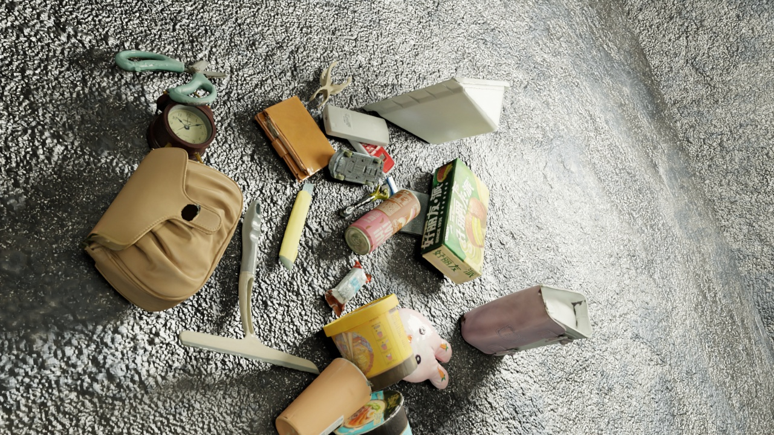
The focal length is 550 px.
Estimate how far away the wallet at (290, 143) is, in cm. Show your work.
Edges: (274, 104), (318, 170)
True size parallel to the image plane: about 13.4 cm
Size in pixels = sqrt((318 - 274)^2 + (170 - 104)^2) = 79 px
Distance from the camera = focal length * true size / size in pixels = 550 * 13.4 / 79 = 93.3 cm
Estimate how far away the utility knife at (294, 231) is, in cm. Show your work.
Edges: (306, 182), (284, 266)
True size parallel to the image plane: about 13.8 cm
Size in pixels = sqrt((306 - 284)^2 + (266 - 182)^2) = 87 px
Distance from the camera = focal length * true size / size in pixels = 550 * 13.8 / 87 = 87.2 cm
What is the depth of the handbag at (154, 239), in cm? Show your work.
Edges: (212, 167), (121, 295)
True size parallel to the image plane: about 19.7 cm
Size in pixels = sqrt((212 - 121)^2 + (295 - 167)^2) = 157 px
Distance from the camera = focal length * true size / size in pixels = 550 * 19.7 / 157 = 69.0 cm
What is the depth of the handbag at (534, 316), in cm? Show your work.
Edges: (460, 333), (587, 307)
True size parallel to the image plane: about 23.9 cm
Size in pixels = sqrt((587 - 460)^2 + (333 - 307)^2) = 130 px
Distance from the camera = focal length * true size / size in pixels = 550 * 23.9 / 130 = 101.1 cm
